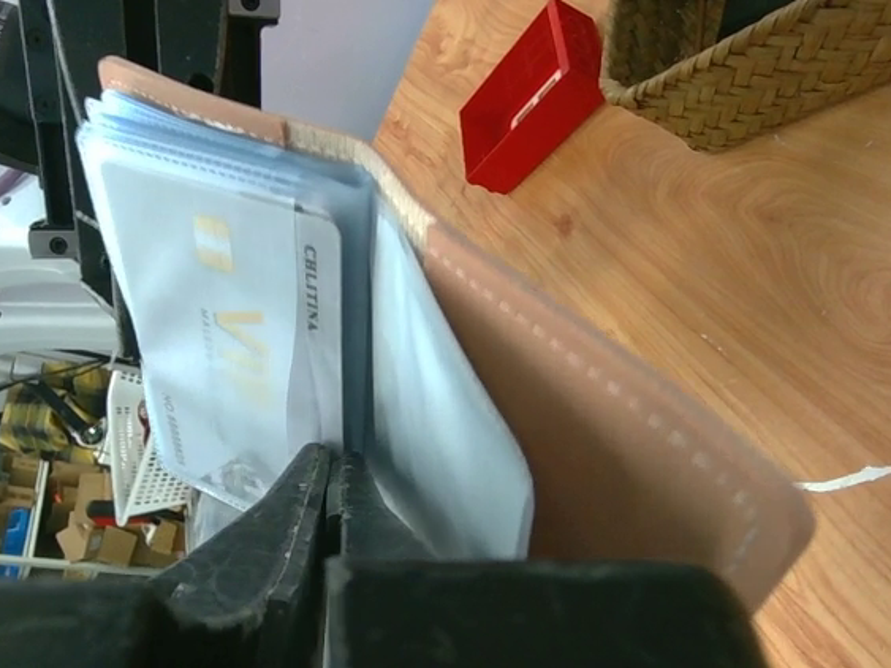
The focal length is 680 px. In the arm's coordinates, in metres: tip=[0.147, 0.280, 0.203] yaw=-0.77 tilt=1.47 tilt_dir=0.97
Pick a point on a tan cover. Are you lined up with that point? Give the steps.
Tan cover: pixel (657, 489)
Where the gripper would land if it went straight down: (833, 557)
Offset right in the image ≈ 0.075 m (measured in the arm's xy plane; from this camera angle, the point appears left of the landing spot)
Offset up in the image ≈ -0.028 m (measured in the arm's xy plane; from this camera angle, the point appears above the landing spot)
Image right, in the arm's axes = (cos(yaw), sin(yaw)) = (cos(-0.77), sin(-0.77)) = (0.718, -0.696)
Image up, in the arm's axes = (-sin(yaw), cos(yaw)) = (0.696, 0.718)
Move = offset right × image right + offset up × image up = 0.075 × (0.718, -0.696) + (-0.028) × (0.696, 0.718) = (0.034, -0.072) m
Goal = tip + move = (0.147, 0.280) + (0.034, -0.072) = (0.181, 0.208) m
Distance to move = √(0.034² + (-0.072)²) = 0.080 m
Lined up (within 0.02 m)? 0.080 ≥ 0.02, so no
